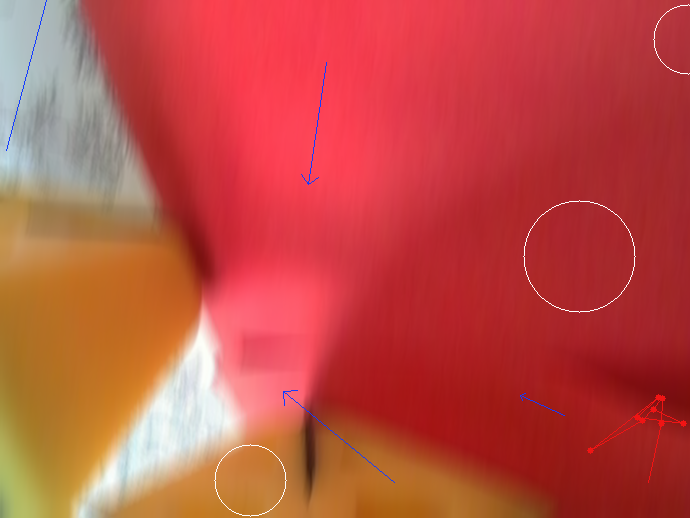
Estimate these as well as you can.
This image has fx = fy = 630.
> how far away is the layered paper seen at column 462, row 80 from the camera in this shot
Estimated at 2.3 inches.
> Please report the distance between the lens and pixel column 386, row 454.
It's 3.2 inches away.
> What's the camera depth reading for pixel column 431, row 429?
The camera is 3.0 inches from pixel column 431, row 429.
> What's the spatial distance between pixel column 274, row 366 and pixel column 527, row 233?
I get 2.0 inches.
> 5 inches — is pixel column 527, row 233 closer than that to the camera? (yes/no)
yes
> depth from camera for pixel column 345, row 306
That's 3.2 inches.
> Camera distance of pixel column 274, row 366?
3.8 inches.
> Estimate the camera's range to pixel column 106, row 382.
I'd say 3.0 inches.
